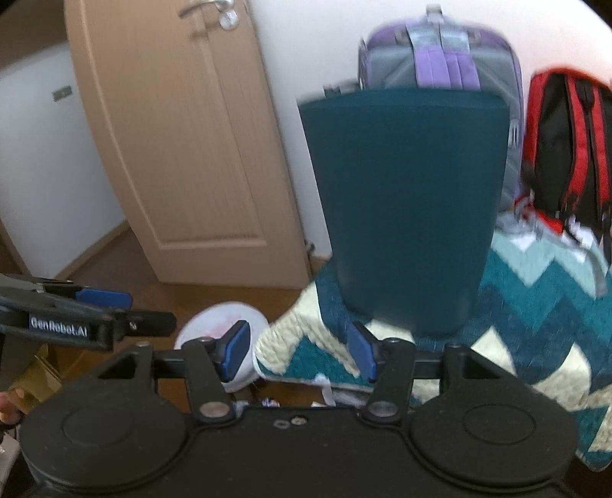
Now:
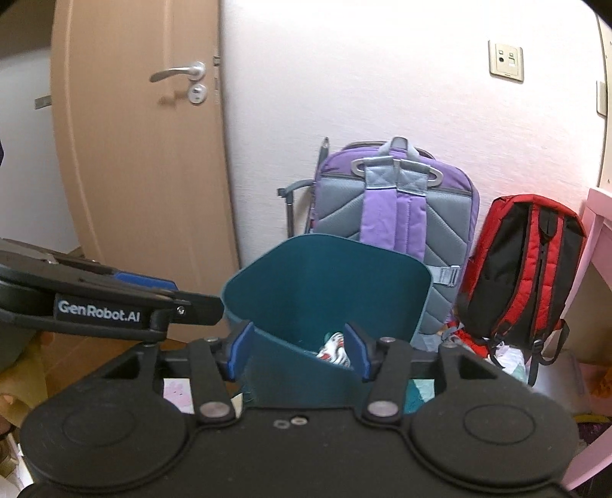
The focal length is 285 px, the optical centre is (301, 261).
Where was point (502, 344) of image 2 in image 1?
[573, 219]
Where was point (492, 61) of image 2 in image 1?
out of view
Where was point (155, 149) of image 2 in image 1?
[192, 81]
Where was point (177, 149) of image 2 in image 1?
[215, 75]
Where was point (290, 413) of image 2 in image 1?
on the gripper
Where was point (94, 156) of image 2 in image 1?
[128, 106]
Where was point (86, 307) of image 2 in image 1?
on the gripper
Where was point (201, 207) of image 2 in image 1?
[246, 126]
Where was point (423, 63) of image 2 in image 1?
out of view
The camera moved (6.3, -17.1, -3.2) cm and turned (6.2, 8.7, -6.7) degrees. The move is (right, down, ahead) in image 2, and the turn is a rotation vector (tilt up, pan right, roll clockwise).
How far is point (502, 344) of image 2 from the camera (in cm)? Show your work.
In image 1: (573, 219)
Lens distortion: too large to triangulate
Estimated depth: about 52.6 cm
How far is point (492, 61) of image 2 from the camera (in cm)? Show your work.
In image 1: out of view, so can't triangulate
Estimated depth: about 38.8 cm
